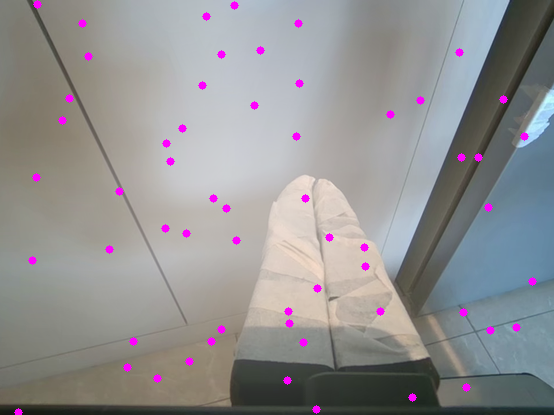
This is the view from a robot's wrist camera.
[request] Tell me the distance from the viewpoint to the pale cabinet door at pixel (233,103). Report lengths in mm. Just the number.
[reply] 457
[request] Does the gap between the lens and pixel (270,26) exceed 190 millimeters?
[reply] yes
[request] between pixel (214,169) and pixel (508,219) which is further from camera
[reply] pixel (508,219)
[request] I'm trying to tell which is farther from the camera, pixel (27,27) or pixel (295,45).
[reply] pixel (295,45)
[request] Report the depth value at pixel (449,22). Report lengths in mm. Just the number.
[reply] 455
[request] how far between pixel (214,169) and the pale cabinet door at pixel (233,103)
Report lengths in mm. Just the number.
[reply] 107
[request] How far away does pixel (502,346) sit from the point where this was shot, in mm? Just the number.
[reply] 952
